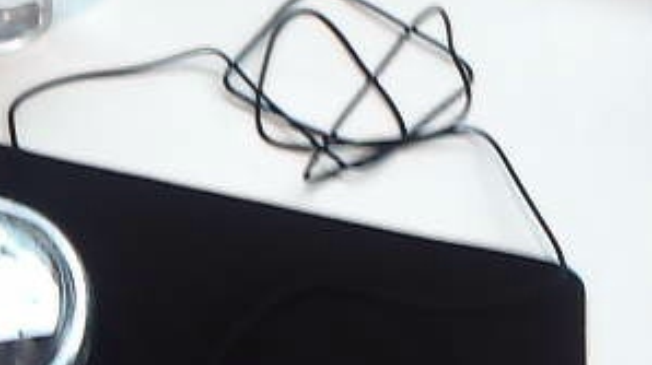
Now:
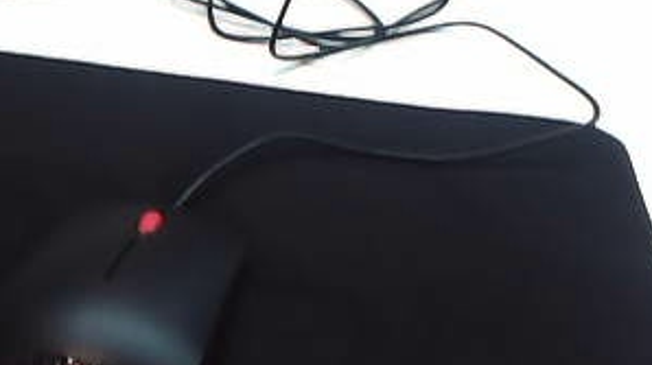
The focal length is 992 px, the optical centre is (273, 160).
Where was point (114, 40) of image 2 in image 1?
[176, 147]
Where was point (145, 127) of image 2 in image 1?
[197, 262]
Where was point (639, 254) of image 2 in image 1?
out of view
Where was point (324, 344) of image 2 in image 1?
out of view
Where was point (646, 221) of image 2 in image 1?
out of view
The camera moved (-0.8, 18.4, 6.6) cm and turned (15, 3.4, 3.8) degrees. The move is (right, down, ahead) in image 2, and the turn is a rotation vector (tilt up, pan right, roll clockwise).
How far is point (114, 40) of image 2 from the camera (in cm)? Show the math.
In image 1: (176, 147)
Lens distortion: small
With the camera's turn undone = (176, 147) rotated by (-15, -3.4, -3.8) degrees = (120, 422)
Parallax in y = 422 - 40 = 382 px
Pixels from centre = 422 - 160 = 262 px
Depth = (focal length * move down - pixels from centre * move ahead) / parallax = (992 * 18.4 - 262 * 6.6) / 382 = (18252.8 - 1729.2) / 382 = 16523.6 / 382 = 43.3 cm
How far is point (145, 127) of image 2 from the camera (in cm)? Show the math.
In image 1: (197, 262)
Lens distortion: small
With the camera's turn undone = (197, 262) rotated by (-15, -3.4, -3.8) degrees = (147, 547)
Parallax in y = 547 - 127 = 420 px
Pixels from centre = 547 - 160 = 387 px
Depth = (focal length * move down - pixels from centre * move ahead) / parallax = (992 * 18.4 - 387 * 6.6) / 420 = (18252.8 - 2554.2) / 420 = 15698.6 / 420 = 37.4 cm
